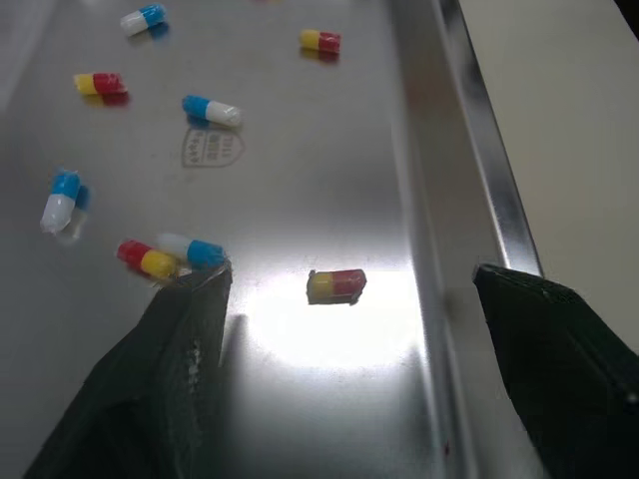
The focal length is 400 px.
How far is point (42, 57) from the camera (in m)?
0.180
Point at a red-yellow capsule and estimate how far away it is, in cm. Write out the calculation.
Location: (336, 284)
Opposite edges: (307, 286), (364, 286)
Size in the image = 364 - 307 = 57 px
True size ≈ 1.8 cm
Depth = focal length × true size / size in the image = 400 × 1.8 / 57 = 12.6 cm
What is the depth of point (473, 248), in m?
0.118
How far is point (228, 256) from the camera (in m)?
0.133
